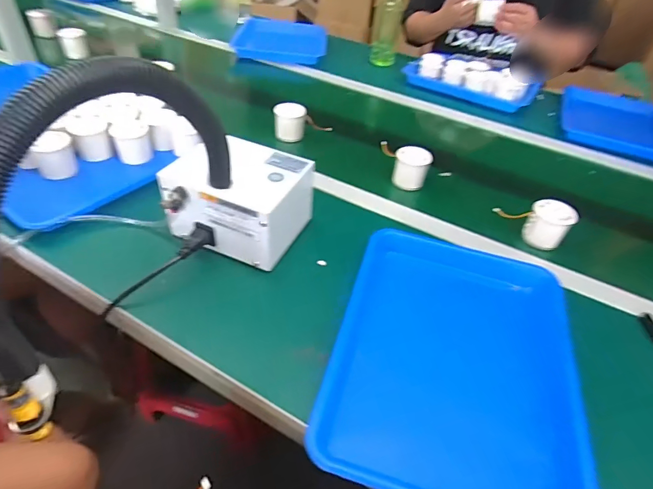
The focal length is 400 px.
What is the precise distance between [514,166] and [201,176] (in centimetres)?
86.3

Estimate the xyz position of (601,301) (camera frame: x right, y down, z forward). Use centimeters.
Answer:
(37.0, 7.6, 54.3)

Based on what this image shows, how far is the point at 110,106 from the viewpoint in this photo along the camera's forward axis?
72.0cm

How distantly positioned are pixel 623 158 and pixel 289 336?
2.440 ft

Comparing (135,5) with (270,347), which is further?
(135,5)

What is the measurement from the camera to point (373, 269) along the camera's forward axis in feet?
1.700

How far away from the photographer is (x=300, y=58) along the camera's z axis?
1134 mm

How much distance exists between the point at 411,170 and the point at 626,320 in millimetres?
369

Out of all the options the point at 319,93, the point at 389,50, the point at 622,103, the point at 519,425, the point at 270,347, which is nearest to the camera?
the point at 519,425

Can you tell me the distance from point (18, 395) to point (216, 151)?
0.291 metres

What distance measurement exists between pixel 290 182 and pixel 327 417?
0.280 meters

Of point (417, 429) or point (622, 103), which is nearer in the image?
point (417, 429)

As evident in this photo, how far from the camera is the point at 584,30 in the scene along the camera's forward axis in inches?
44.20

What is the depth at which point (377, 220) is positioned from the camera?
25.45 inches

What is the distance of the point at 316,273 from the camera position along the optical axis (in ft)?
1.785

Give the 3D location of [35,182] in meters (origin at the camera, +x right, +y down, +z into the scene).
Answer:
(-0.448, -0.095, 0.622)

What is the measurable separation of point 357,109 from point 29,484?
3.885ft

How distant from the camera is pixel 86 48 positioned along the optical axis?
3.327ft

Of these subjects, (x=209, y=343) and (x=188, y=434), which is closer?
(x=209, y=343)

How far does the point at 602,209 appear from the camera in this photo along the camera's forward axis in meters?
0.807

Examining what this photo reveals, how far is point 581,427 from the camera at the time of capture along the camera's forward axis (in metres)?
0.393

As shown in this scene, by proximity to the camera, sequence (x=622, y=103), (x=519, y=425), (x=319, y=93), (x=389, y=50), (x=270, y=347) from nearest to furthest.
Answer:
(x=519, y=425) < (x=270, y=347) < (x=622, y=103) < (x=389, y=50) < (x=319, y=93)

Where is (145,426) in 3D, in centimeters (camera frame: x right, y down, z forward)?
(-48.2, 48.3, 107.3)
